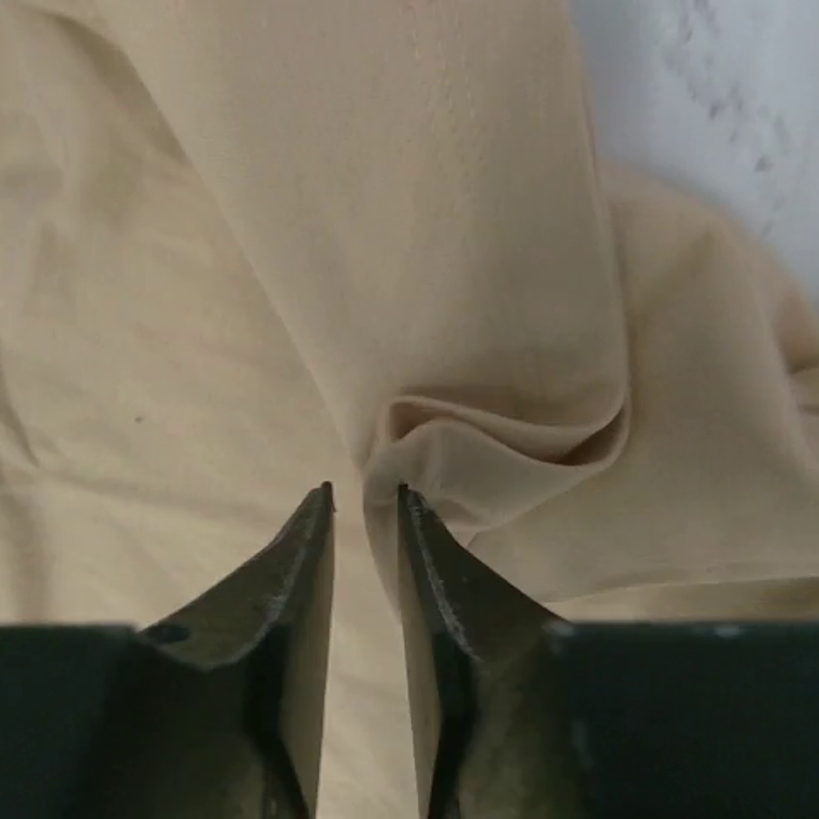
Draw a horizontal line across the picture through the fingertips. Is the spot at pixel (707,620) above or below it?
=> Below
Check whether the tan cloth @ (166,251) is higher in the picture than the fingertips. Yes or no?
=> Yes
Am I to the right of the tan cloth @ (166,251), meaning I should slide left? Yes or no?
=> Yes
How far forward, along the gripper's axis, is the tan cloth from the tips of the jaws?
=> Around 50 millimetres
